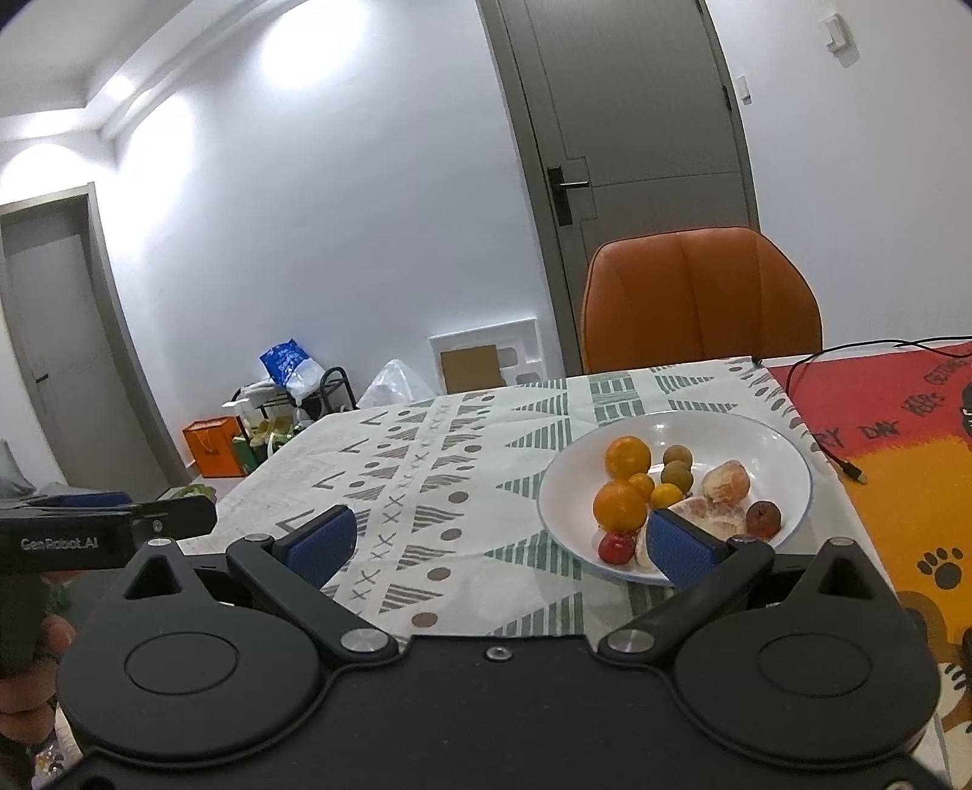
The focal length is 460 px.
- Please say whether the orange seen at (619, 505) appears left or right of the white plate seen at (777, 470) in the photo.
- Left.
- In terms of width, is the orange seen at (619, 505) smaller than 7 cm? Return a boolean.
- True
